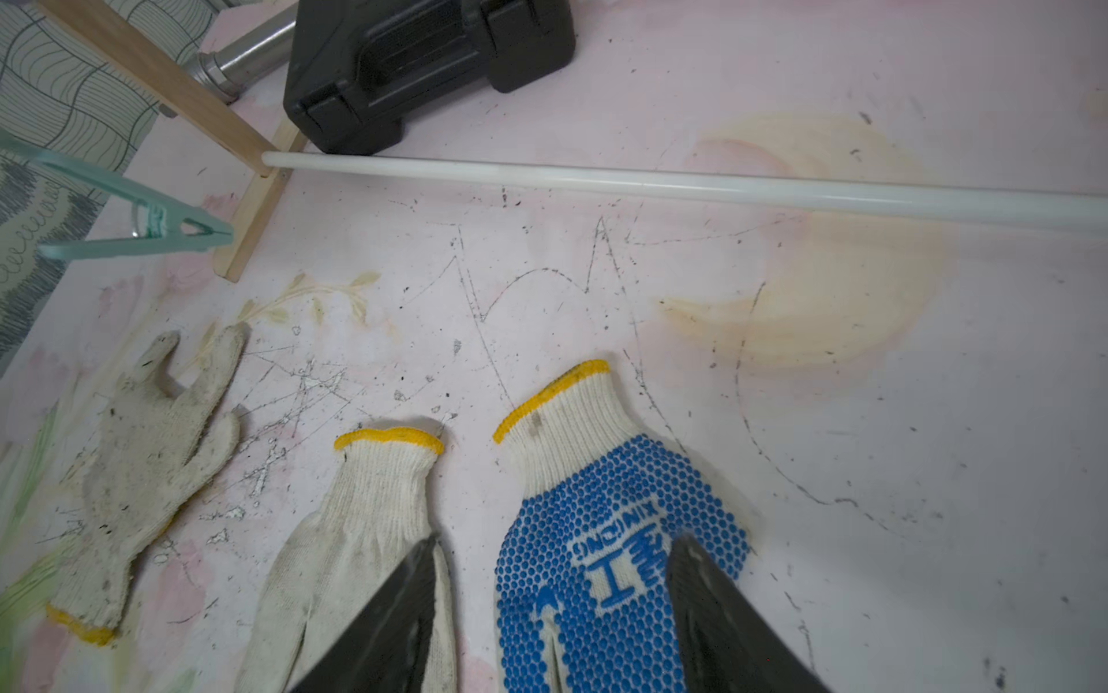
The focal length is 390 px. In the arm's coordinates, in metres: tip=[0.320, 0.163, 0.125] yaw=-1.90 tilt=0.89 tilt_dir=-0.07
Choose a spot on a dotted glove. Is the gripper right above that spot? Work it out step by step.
Dotted glove: at (613, 494)
Where the gripper would land: (614, 535)
Offset right in the image ≈ 0.001 m
Offset up in the image ≈ 0.017 m
Image right, in the arm's axes = (cos(yaw), sin(yaw)) = (cos(-1.90), sin(-1.90)) = (-0.323, -0.946)
Image up, in the arm's axes = (-sin(yaw), cos(yaw)) = (0.946, -0.323)
Move = offset right × image right + offset up × image up = 0.001 × (-0.323, -0.946) + 0.017 × (0.946, -0.323) = (0.016, -0.006) m
Target = tip + move = (0.320, 0.163) + (0.016, -0.006) = (0.336, 0.157) m
Distance to move = √(0.016² + (-0.006)²) = 0.017 m
Lined up (within 0.02 m)? 0.017 < 0.02, so yes
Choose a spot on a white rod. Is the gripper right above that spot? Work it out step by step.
White rod: at (852, 200)
Where the gripper would land: (614, 535)
Offset right in the image ≈ 0.125 m
Offset up in the image ≈ 0.141 m
Image right, in the arm's axes = (cos(yaw), sin(yaw)) = (cos(-1.90), sin(-1.90)) = (-0.323, -0.946)
Image up, in the arm's axes = (-sin(yaw), cos(yaw)) = (0.946, -0.323)
Move = offset right × image right + offset up × image up = 0.125 × (-0.323, -0.946) + 0.141 × (0.946, -0.323) = (0.093, -0.164) m
Target = tip + move = (0.320, 0.163) + (0.093, -0.164) = (0.413, -0.001) m
Distance to move = √(0.093² + (-0.164)²) = 0.189 m
Lined up (within 0.02 m)? 0.189 ≥ 0.02, so no
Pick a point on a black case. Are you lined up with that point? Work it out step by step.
Black case: at (378, 53)
Where the gripper would land: (614, 535)
Offset right in the image ≈ -0.164 m
Offset up in the image ≈ 0.322 m
Image right, in the arm's axes = (cos(yaw), sin(yaw)) = (cos(-1.90), sin(-1.90)) = (-0.323, -0.946)
Image up, in the arm's axes = (-sin(yaw), cos(yaw)) = (0.946, -0.323)
Move = offset right × image right + offset up × image up = -0.164 × (-0.323, -0.946) + 0.322 × (0.946, -0.323) = (0.358, 0.051) m
Target = tip + move = (0.320, 0.163) + (0.358, 0.051) = (0.678, 0.214) m
Distance to move = √(0.358² + 0.051²) = 0.362 m
Lined up (within 0.02 m)? 0.362 ≥ 0.02, so no
